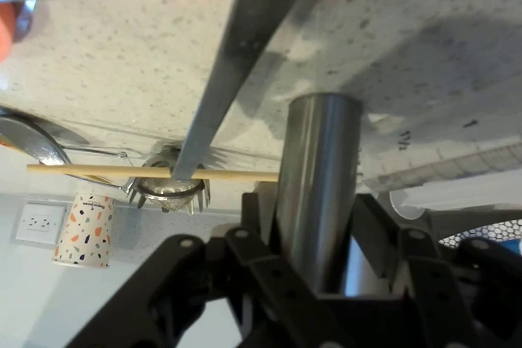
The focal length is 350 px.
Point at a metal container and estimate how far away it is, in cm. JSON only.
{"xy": [323, 159], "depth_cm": 13.9}
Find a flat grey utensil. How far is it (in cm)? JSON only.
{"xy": [228, 77], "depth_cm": 10.5}
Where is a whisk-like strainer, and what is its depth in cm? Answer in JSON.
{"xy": [171, 186], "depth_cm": 23.0}
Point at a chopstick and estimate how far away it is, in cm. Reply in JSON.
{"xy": [152, 171], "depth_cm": 21.2}
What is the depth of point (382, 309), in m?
0.092
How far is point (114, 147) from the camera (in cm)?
26.4
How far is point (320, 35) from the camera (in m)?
0.108
